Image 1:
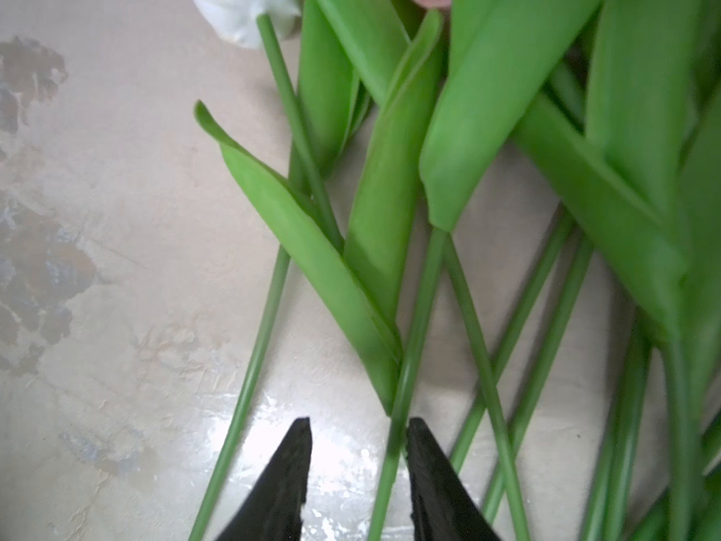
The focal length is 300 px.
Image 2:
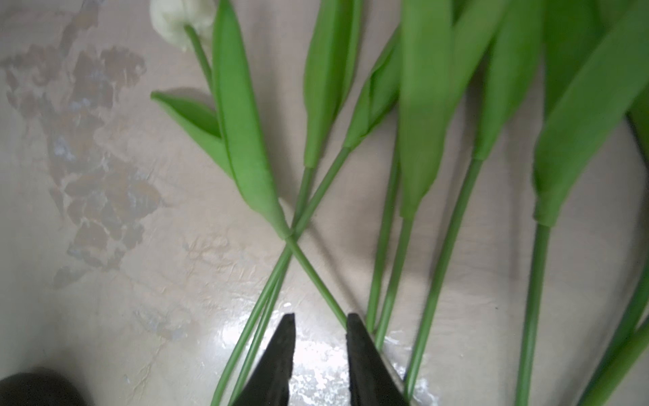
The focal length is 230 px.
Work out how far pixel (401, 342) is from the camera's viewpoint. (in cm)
About 12.9 centimeters.

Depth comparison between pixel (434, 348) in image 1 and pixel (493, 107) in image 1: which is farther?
Pixel (434, 348) in image 1.

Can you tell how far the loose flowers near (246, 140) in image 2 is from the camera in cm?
About 11.8 centimeters.

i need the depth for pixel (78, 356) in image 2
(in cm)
About 17.3 centimeters.

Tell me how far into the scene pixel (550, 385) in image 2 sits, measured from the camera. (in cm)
About 11.7 centimeters.

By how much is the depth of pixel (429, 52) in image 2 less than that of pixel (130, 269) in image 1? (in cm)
4.7 centimeters.

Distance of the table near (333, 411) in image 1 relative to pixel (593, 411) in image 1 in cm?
About 9.7 centimeters.

